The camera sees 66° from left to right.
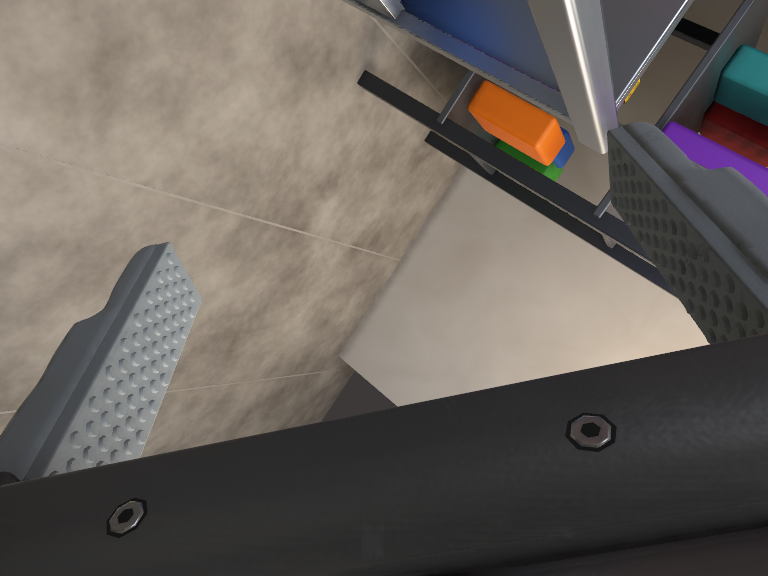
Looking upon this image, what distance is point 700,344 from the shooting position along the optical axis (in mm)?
2424

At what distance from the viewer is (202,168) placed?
1577mm

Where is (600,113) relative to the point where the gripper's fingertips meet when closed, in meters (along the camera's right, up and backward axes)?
(0.182, 0.131, -0.349)

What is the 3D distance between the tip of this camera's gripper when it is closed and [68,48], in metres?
1.229

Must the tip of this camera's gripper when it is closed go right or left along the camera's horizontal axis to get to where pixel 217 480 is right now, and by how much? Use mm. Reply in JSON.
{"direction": "left", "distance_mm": 19}

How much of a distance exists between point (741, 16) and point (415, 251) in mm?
1744

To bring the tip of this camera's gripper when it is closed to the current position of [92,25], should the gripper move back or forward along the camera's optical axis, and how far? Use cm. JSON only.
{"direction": "forward", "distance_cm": 98.7}

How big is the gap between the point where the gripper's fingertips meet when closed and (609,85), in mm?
396

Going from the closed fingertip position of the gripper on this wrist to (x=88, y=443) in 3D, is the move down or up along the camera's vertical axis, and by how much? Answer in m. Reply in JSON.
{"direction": "down", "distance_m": 0.045}

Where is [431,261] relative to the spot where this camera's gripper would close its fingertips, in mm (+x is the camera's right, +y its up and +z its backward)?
(233, 114, -2769)

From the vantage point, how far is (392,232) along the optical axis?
2.721 metres

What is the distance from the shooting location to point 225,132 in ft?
5.135

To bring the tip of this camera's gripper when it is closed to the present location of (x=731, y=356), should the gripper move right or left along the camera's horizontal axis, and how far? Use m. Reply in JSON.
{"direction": "right", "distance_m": 0.035}

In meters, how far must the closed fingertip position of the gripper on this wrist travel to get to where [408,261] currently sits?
2.823

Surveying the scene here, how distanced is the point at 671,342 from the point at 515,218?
0.856 metres

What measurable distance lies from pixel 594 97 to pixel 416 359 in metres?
2.506

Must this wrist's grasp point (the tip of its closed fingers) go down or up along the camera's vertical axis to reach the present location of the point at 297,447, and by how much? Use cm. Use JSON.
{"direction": "down", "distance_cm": 3.5}

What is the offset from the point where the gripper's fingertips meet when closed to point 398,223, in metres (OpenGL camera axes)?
(0.066, 0.278, -2.562)

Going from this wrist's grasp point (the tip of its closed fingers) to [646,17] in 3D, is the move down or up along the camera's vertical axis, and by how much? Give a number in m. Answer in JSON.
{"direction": "up", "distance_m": 0.247}

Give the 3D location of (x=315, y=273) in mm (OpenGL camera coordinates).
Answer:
(-276, 58, -2390)
